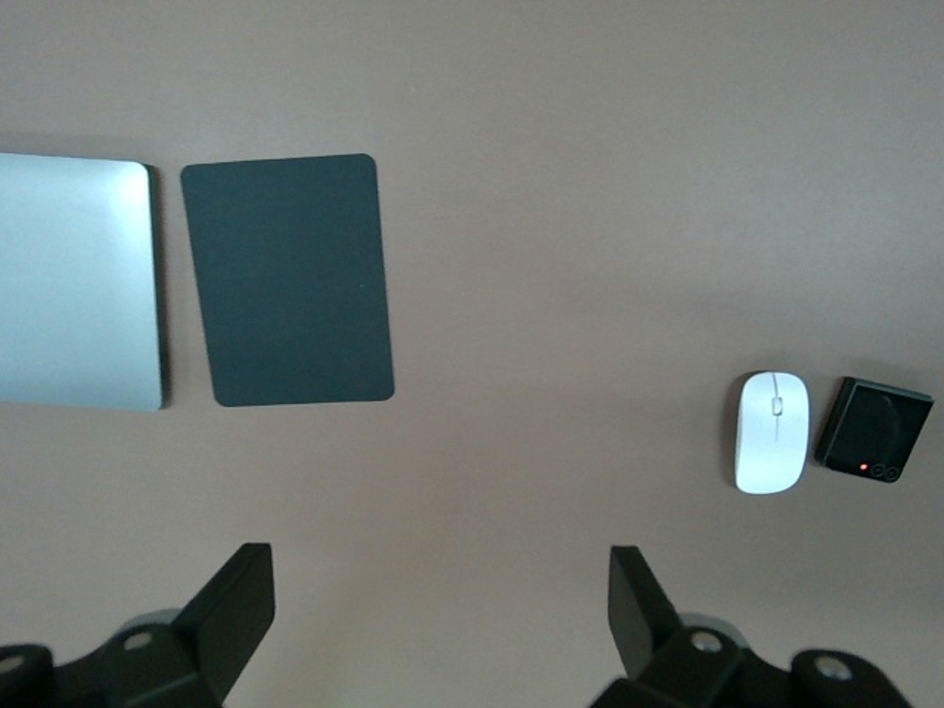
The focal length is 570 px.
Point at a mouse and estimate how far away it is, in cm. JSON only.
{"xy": [773, 432], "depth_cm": 48.5}
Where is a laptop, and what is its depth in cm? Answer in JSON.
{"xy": [75, 280], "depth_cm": 48.1}
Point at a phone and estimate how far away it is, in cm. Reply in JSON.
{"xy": [878, 429], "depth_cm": 49.0}
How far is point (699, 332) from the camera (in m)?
0.49
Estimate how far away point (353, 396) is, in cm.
50.9
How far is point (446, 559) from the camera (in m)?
0.54
